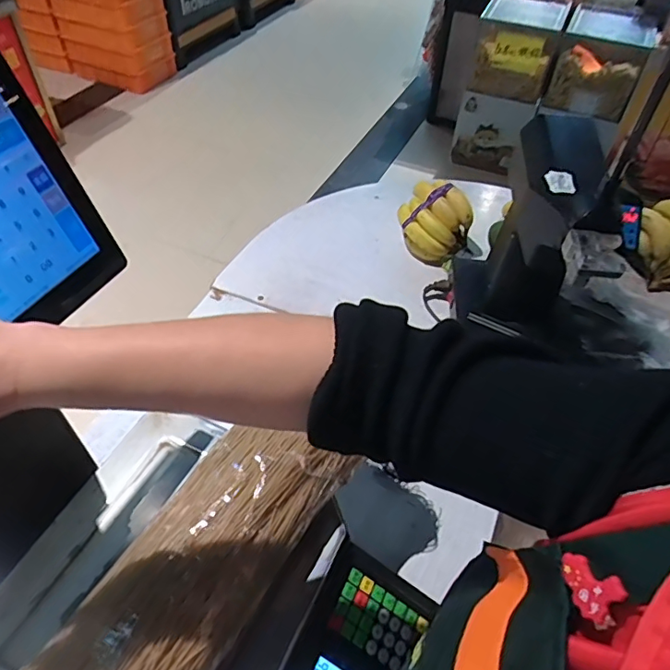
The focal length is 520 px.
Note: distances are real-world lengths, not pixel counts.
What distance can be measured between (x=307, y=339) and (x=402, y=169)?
2.654 metres

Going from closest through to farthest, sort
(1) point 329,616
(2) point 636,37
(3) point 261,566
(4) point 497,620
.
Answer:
(4) point 497,620 → (3) point 261,566 → (1) point 329,616 → (2) point 636,37

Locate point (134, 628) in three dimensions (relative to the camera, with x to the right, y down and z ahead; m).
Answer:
(-0.164, 0.240, 0.425)

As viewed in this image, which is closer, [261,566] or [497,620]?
[497,620]

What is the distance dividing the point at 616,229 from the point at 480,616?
470 mm

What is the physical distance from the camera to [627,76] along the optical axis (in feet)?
5.559

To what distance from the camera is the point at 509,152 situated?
2.526m

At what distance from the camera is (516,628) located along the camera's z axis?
11.50 inches

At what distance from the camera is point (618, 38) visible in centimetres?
150.7

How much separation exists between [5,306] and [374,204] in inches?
36.31

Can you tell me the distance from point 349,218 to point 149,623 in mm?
934

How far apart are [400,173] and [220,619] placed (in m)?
2.643

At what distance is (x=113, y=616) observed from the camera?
0.433 metres

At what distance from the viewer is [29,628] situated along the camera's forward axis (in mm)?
501

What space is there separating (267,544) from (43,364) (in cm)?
27.9

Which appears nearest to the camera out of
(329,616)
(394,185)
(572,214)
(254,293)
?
(329,616)

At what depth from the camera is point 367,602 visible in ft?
1.895

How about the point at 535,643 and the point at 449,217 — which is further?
the point at 449,217

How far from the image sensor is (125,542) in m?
0.550

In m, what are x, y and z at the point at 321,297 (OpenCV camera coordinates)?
(-0.026, -0.072, 1.008)

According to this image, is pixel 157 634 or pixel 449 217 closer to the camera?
pixel 157 634

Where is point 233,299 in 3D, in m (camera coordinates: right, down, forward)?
(-0.198, -0.069, 1.012)

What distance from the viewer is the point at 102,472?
0.700 meters
